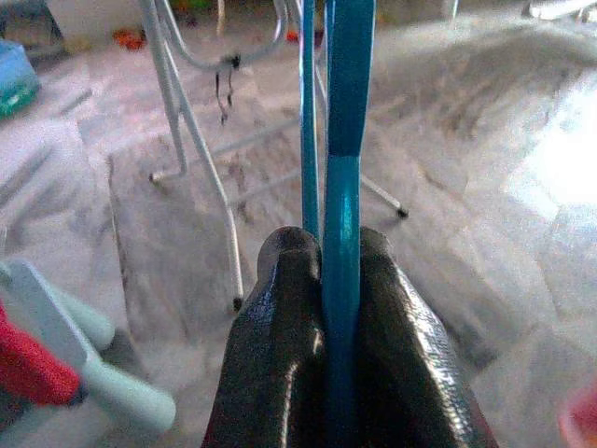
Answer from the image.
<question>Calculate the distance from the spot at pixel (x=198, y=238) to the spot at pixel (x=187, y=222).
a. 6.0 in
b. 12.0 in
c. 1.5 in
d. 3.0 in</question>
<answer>d</answer>
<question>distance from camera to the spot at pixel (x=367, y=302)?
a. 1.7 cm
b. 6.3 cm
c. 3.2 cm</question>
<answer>b</answer>
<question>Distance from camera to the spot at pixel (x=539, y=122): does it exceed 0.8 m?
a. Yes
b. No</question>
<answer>a</answer>
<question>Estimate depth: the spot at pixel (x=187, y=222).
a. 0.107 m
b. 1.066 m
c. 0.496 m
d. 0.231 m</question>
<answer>b</answer>
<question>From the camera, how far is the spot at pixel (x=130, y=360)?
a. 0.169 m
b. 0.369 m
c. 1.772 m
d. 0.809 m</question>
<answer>d</answer>
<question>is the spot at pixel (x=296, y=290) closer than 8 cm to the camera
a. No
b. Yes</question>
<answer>b</answer>
